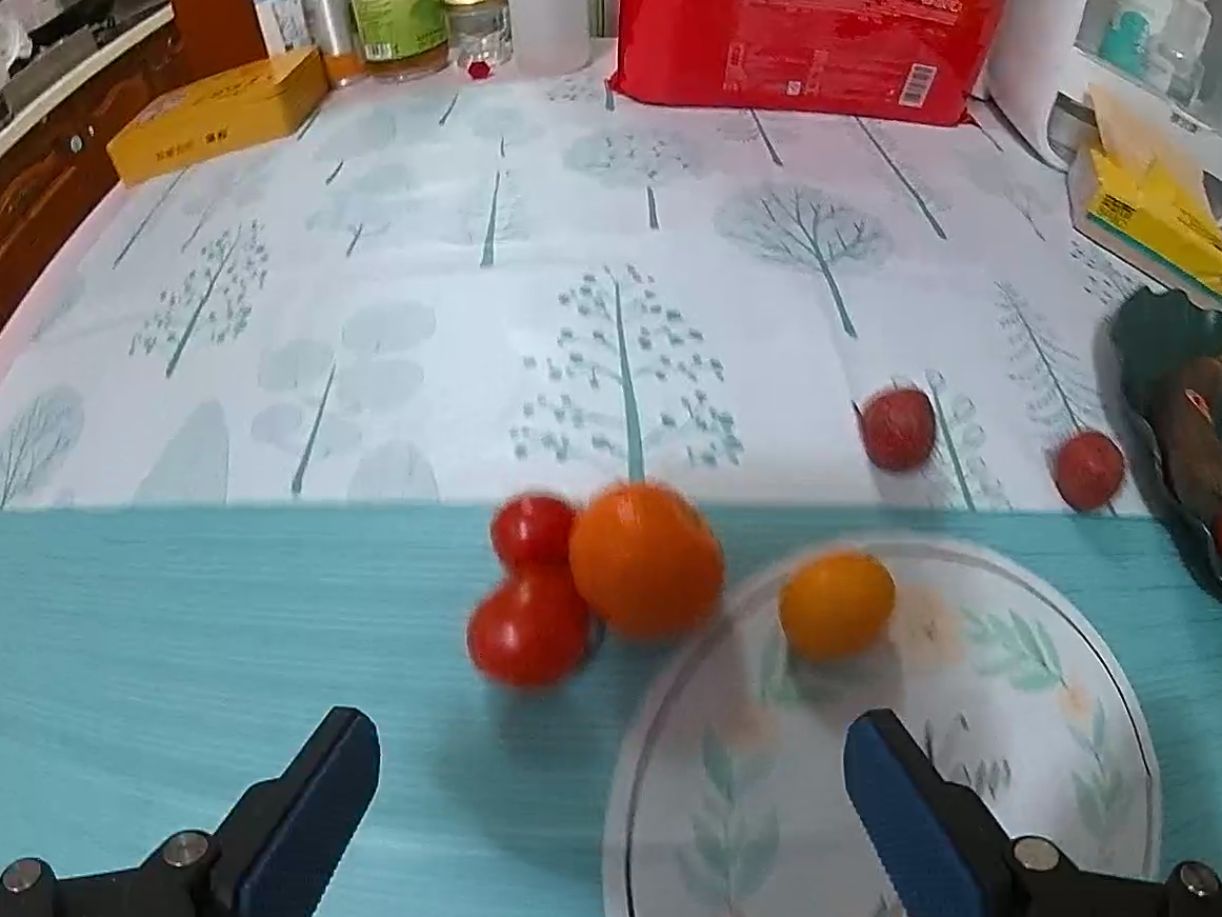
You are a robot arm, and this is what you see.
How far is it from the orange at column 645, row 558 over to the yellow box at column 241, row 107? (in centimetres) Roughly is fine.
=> Approximately 47 centimetres
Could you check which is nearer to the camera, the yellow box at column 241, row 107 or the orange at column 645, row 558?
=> The orange
